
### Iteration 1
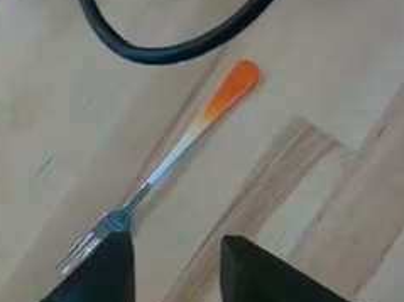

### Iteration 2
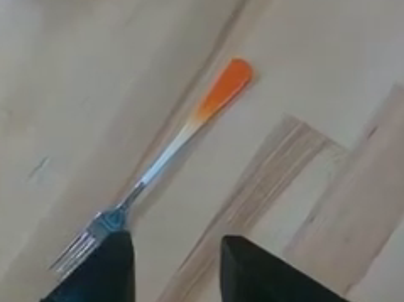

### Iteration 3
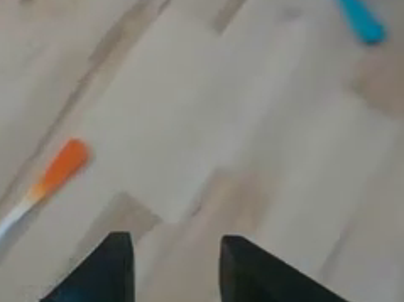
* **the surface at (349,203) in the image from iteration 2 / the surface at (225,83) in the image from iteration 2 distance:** 4 in
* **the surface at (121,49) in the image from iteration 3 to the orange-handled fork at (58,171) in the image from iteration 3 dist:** 4 in
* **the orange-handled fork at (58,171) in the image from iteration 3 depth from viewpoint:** 13 in
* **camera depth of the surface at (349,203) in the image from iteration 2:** 13 in
